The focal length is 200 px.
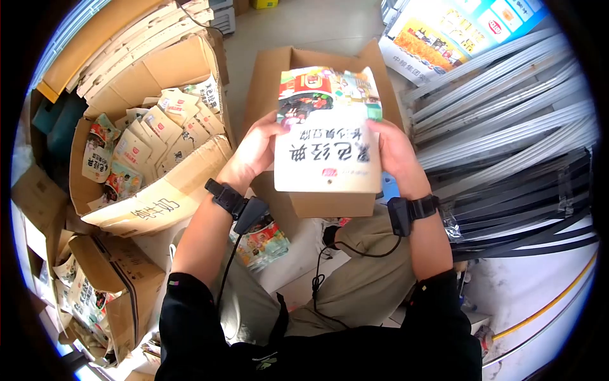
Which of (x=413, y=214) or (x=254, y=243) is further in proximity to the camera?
(x=254, y=243)

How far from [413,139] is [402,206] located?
2.947 feet

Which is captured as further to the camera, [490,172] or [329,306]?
[490,172]

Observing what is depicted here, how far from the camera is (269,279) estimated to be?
0.730 metres

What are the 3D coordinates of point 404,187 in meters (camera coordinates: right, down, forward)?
(0.170, -0.003, 0.314)

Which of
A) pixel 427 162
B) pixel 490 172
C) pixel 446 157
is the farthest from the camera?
pixel 427 162

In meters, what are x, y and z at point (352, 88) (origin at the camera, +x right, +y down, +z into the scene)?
(0.081, -0.185, 0.320)

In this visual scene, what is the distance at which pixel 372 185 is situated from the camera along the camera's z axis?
314 millimetres

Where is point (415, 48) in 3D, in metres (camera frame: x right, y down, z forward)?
(0.671, -0.878, 0.839)

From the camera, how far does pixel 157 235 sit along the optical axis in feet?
2.087

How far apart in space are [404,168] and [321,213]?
0.251 meters

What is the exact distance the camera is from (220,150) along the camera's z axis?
1.366 feet

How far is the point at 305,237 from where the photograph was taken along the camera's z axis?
800 mm

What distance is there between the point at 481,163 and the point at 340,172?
819mm

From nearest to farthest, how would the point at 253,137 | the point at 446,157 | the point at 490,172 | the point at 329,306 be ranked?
the point at 253,137, the point at 329,306, the point at 490,172, the point at 446,157

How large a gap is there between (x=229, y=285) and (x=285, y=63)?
0.715m

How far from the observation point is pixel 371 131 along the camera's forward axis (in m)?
0.314

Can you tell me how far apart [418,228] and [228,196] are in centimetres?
32.9

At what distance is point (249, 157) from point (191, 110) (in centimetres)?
49.7

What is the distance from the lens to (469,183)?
0.581m

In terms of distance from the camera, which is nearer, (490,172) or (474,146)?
(490,172)

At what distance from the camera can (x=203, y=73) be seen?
1.904 ft

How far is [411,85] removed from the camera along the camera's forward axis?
116.3 centimetres
